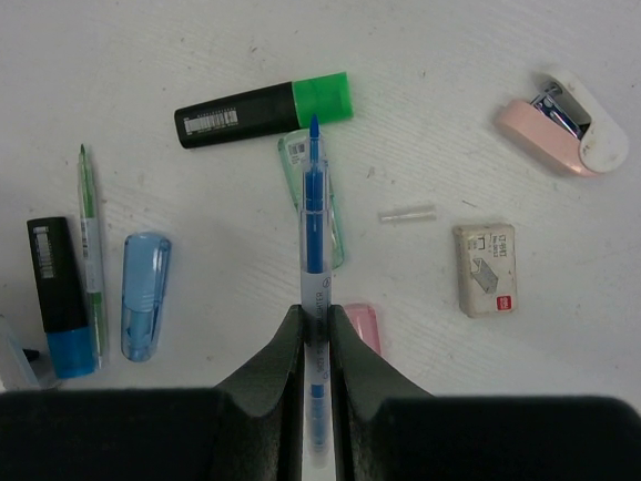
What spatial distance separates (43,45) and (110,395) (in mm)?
309

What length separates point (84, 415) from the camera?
0.109 ft

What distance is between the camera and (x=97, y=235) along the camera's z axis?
279mm

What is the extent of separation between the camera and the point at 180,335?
11.34 inches

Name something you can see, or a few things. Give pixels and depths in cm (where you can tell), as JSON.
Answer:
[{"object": "pink stapler", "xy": [563, 123], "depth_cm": 23.8}, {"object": "tan eraser", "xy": [485, 268], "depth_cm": 25.6}, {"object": "thin blue pen", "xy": [314, 201], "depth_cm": 13.0}, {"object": "green-capped black highlighter", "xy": [263, 111], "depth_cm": 25.1}, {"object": "pink eraser", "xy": [360, 325]}, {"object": "small clear tube", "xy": [407, 214]}]

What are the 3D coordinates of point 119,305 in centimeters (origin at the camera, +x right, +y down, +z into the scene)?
(-13.4, 4.3, 28.8)

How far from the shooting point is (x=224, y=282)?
28.2 centimetres

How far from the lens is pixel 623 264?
267mm

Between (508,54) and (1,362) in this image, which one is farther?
(508,54)

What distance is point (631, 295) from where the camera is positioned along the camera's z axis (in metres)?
0.27

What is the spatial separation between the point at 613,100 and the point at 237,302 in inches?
10.19

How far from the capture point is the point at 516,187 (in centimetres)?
26.4

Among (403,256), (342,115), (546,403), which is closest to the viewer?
(546,403)

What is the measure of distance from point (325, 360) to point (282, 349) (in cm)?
4.1

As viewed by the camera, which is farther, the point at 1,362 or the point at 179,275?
the point at 179,275

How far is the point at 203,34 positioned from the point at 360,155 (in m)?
0.12

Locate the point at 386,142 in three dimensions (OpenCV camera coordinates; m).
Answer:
(0.040, -0.059, 0.265)

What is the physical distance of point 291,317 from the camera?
0.13 meters
